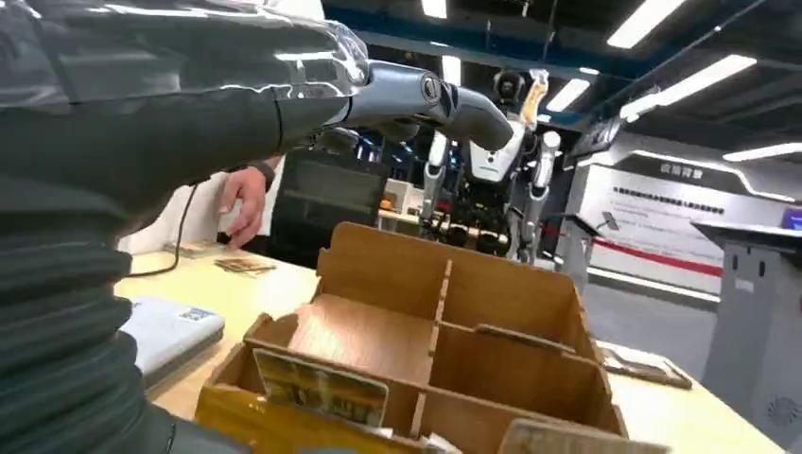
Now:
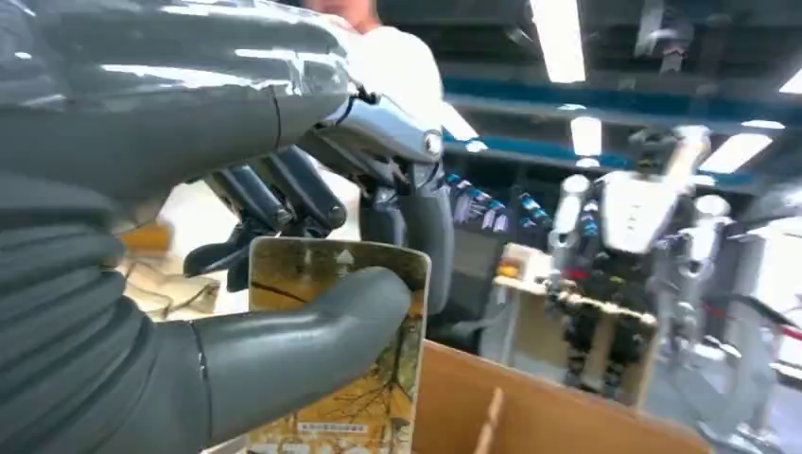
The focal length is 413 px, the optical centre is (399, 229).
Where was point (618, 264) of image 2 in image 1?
[481, 192]
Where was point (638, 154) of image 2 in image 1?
[497, 94]
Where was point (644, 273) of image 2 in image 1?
[503, 199]
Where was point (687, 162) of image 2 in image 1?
[534, 102]
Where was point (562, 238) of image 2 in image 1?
[433, 171]
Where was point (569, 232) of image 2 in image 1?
[439, 165]
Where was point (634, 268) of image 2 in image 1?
[495, 194]
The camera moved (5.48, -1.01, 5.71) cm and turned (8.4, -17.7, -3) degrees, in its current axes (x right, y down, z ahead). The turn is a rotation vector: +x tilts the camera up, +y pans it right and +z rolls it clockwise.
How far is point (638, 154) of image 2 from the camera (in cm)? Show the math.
Same point in image 1: (497, 94)
Lens distortion: small
With the camera's turn undone = (497, 94) rotated by (-8.4, 17.7, 3) degrees = (647, 155)
Parallax in x = 647 − 638 = 9 px, too small to triangulate
Depth by eye ≈ 202.8 cm
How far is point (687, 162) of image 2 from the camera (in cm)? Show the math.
Same point in image 1: (534, 102)
Lens distortion: small
With the camera's turn undone = (534, 102) rotated by (-8.4, 17.7, 3) degrees = (695, 162)
Parallax in x = 695 − 687 = 8 px, too small to triangulate
Depth by eye ≈ 181.6 cm
